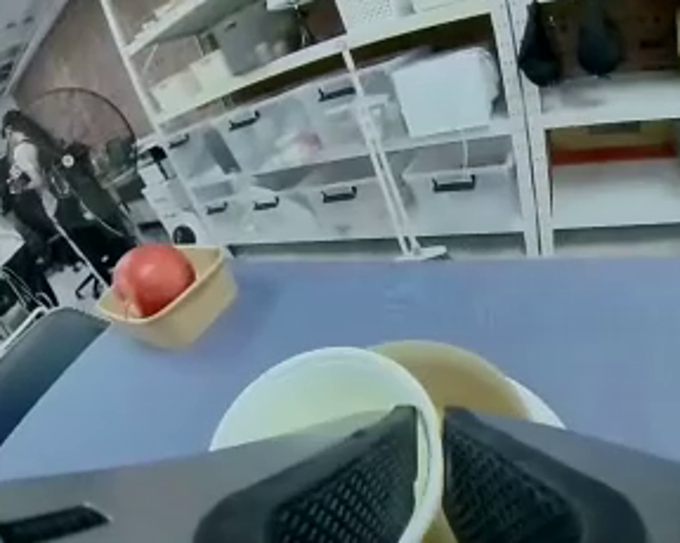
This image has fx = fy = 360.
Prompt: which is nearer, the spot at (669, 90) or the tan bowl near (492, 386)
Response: tan bowl near (492, 386)

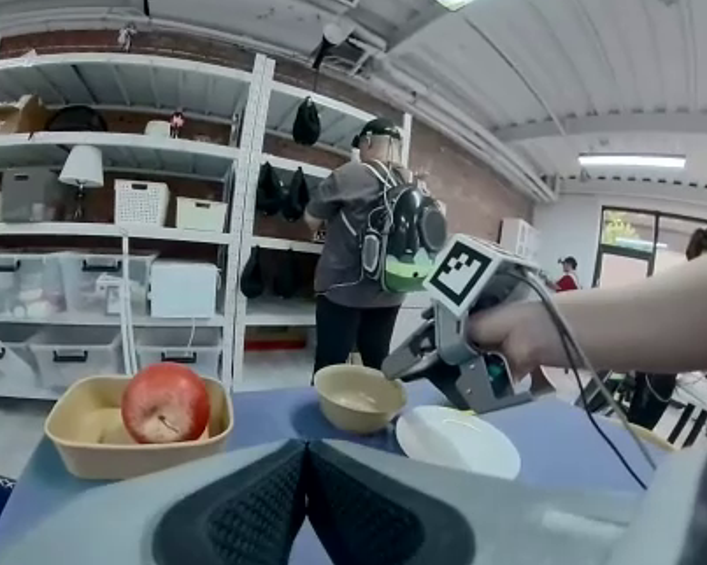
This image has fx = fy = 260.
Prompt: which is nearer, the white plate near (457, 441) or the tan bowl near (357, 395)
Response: white plate

